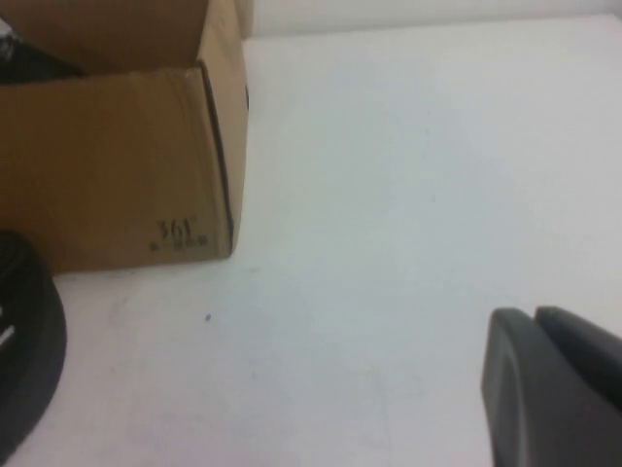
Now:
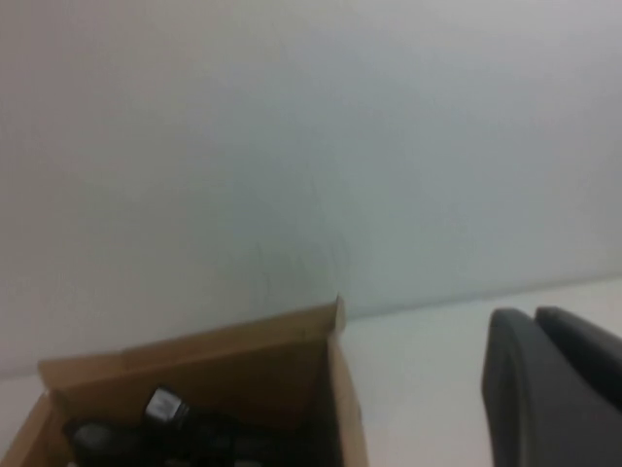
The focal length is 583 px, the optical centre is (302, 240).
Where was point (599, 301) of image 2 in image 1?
[540, 38]
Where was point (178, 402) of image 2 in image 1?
[10, 30]
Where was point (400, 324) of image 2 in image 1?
[316, 46]
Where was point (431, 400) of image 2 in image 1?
[336, 100]
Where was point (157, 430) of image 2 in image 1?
out of view
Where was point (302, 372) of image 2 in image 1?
[184, 40]
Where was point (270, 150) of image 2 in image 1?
out of view
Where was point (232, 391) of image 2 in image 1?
[93, 54]
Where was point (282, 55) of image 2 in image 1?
out of view
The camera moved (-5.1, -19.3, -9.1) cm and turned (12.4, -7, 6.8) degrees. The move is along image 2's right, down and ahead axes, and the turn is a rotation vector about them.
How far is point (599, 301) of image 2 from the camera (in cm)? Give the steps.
Same point in image 1: (540, 38)
Lens distortion: small
Without the rotation = (540, 38) rotated by (-12.4, 7, -6.8) degrees = (593, 134)
Disparity in y = 134 - 301 = -167 px
Pixels from centre = 134 - 240 = -106 px
Depth = (focal length * move down - pixels from centre * move ahead) / disparity = (583 * (-19.3) - (-106) * (-9.1)) / (-167) = (-11251.9 - 964.6) / (-167) = -12216.5 / (-167) = 73.2 cm
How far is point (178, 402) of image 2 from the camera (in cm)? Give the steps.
Same point in image 1: (10, 30)
Lens distortion: small
Without the rotation = (10, 30) rotated by (-12.4, 7, -6.8) degrees = (92, 199)
Disparity in y = 199 - 402 = -203 px
Pixels from centre = 199 - 240 = -41 px
Depth = (focal length * move down - pixels from centre * move ahead) / disparity = (583 * (-19.3) - (-41) * (-9.1)) / (-203) = (-11251.9 - 373.1) / (-203) = -11625 / (-203) = 57.3 cm
